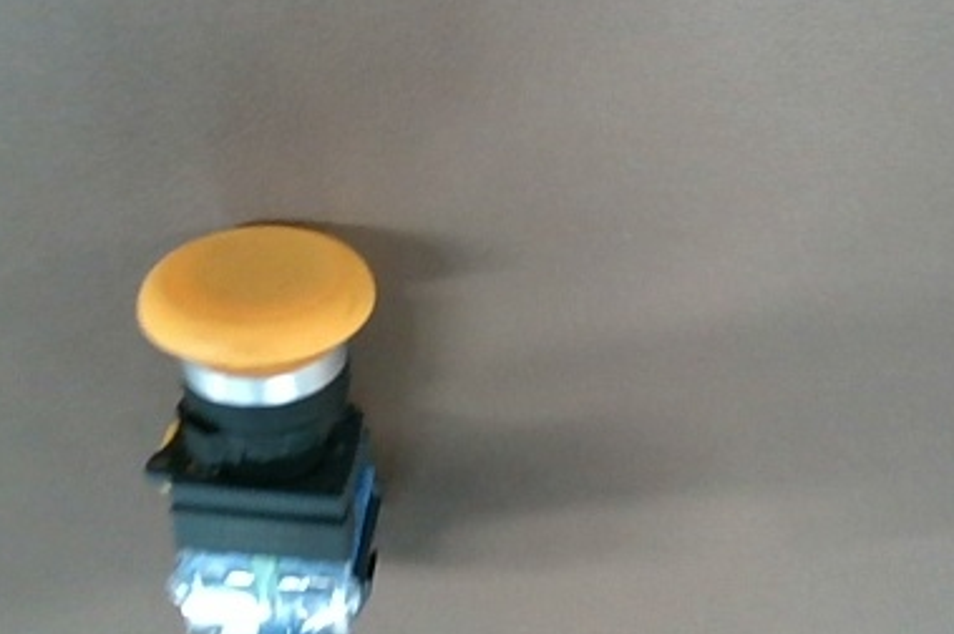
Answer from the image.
**Quick one: is the yellow-orange-capped button under 9 centimetres wide?
Options: No | Yes**
Yes

**At what distance from the camera does the yellow-orange-capped button appear?
Options: 4 centimetres | 16 centimetres | 8 centimetres | 2 centimetres**
16 centimetres

